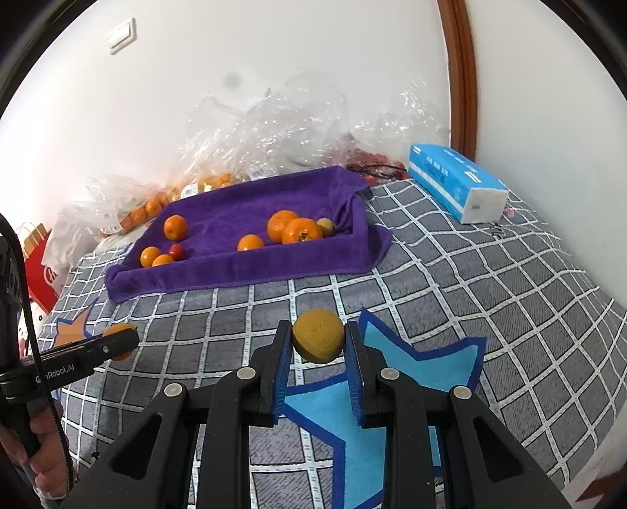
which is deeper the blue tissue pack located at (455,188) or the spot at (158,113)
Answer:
The spot at (158,113).
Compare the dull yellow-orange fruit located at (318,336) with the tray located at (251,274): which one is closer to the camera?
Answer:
The dull yellow-orange fruit.
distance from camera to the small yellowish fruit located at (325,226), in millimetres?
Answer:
About 271 millimetres.
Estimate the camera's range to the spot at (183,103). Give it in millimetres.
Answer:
About 394 millimetres.
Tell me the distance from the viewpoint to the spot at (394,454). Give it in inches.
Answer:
About 1.7 inches.
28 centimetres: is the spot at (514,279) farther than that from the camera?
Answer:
No.
